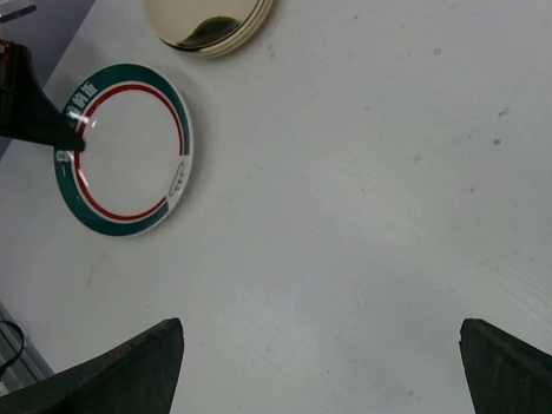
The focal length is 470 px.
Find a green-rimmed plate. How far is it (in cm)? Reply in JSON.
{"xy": [125, 149], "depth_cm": 55.9}
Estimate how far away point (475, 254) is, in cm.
39.5
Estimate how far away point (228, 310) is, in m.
0.476
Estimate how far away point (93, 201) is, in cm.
56.0
